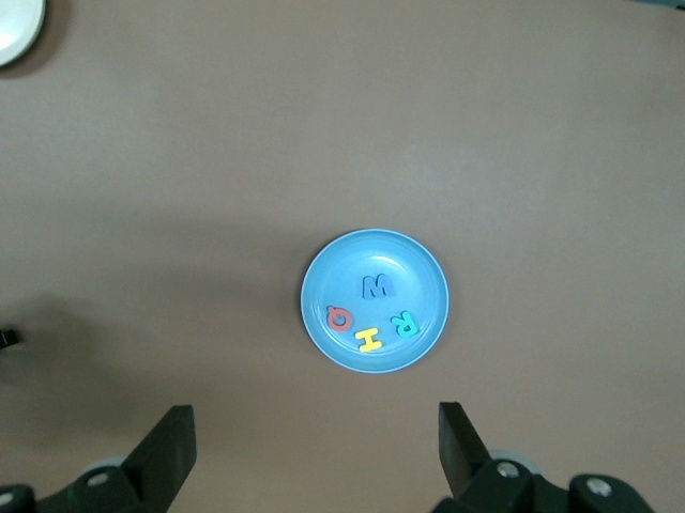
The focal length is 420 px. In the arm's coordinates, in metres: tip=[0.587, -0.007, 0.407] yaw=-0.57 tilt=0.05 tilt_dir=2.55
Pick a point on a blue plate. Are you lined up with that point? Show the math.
Blue plate: pixel (375, 288)
Going straight down, the gripper lands at: (349, 268)
Error right in the image ≈ 0.036 m
Error up in the image ≈ -0.028 m
Image right, in the arm's axes = (cos(yaw), sin(yaw)) = (cos(-0.57), sin(-0.57)) = (0.842, -0.540)
Image up, in the arm's axes = (-sin(yaw), cos(yaw)) = (0.540, 0.842)
Move = error right × image right + error up × image up = 0.036 × (0.842, -0.540) + (-0.028) × (0.540, 0.842) = (0.015, -0.043) m
New position = tip + move = (0.587, -0.007) + (0.015, -0.043) = (0.602, -0.050) m
Distance to move = √(0.015² + (-0.043)²) = 0.046 m
Lined up (within 0.02 m)? 0.046 ≥ 0.02, so no
